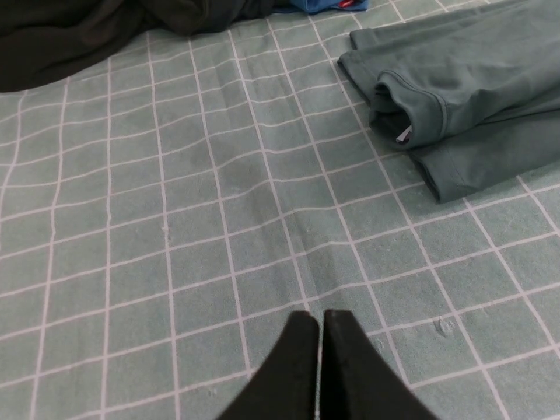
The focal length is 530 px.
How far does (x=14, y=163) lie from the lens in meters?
0.527

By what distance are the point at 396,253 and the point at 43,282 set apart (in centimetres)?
27.4

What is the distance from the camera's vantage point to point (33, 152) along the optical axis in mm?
534

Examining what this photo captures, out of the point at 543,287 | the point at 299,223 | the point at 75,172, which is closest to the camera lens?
the point at 543,287

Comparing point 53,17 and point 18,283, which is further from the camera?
point 53,17

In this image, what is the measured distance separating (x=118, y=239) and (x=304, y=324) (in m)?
0.361

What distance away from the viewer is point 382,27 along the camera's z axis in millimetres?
570

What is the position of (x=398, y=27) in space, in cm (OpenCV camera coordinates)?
(12.7, -19.7, 56.5)

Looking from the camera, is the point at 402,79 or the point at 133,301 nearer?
the point at 133,301

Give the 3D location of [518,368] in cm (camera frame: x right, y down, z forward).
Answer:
(14.4, 9.6, 31.2)

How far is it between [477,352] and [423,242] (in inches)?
3.58

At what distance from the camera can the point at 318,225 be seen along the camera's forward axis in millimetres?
408

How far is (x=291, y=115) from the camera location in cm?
50.8

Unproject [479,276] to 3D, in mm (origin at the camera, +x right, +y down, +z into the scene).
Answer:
(138, 46, 358)

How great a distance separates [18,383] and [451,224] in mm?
326

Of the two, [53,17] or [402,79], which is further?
[53,17]

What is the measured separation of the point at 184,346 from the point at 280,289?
0.253 feet

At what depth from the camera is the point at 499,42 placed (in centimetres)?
46.1

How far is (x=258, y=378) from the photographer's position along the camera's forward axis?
86mm

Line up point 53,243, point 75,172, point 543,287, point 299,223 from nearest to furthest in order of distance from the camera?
point 543,287, point 299,223, point 53,243, point 75,172

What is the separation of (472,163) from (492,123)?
0.040 metres

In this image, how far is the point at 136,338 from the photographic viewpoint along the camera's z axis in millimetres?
375

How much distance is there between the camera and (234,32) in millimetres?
619
